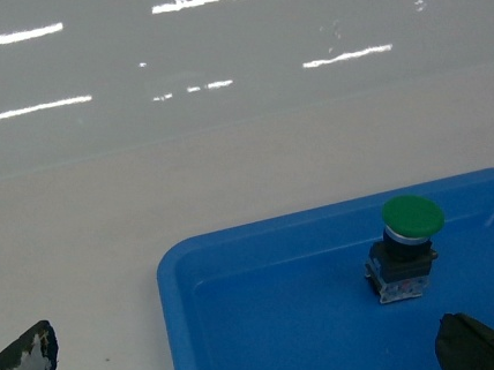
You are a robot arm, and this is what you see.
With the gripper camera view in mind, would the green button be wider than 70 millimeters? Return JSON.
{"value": false}

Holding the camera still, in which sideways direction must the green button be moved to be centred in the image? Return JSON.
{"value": "left"}

